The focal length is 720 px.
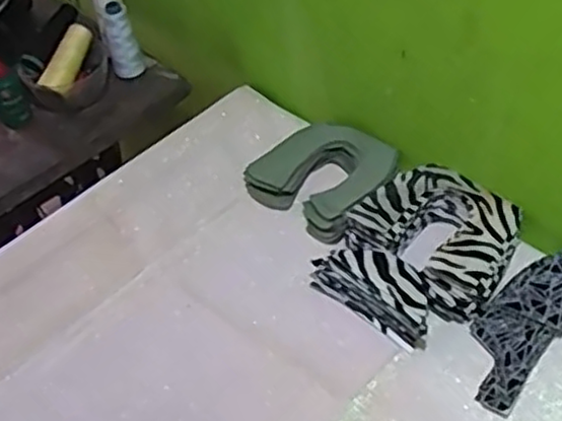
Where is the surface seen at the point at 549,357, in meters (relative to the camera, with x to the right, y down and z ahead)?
(0.252, 0.138, 0.684)

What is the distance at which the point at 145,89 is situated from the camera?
1048 mm

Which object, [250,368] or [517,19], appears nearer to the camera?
[517,19]

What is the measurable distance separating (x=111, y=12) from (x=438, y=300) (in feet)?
2.011

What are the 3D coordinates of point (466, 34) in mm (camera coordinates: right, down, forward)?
(179, -170, 690)

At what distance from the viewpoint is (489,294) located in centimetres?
71.3

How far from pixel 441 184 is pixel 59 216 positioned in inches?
17.98

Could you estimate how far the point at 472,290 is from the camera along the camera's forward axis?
0.707 m

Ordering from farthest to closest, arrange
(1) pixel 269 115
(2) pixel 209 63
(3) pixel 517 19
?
(2) pixel 209 63
(1) pixel 269 115
(3) pixel 517 19

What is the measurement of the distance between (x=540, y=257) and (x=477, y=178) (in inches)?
4.15

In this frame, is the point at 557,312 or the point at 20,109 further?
the point at 20,109

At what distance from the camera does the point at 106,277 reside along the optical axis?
31.84 inches

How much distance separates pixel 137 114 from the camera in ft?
3.344

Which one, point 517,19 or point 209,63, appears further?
point 209,63

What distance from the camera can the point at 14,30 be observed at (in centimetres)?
121.3

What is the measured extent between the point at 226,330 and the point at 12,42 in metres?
0.771

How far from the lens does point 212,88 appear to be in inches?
41.71

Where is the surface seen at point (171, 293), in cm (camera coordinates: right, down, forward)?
(-11.8, 8.9, 78.3)

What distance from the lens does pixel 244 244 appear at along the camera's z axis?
0.817m

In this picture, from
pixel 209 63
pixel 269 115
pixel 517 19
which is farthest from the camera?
pixel 209 63

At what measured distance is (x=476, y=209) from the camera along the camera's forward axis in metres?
0.763

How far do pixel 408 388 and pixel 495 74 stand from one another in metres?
0.312

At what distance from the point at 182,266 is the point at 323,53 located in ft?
1.044
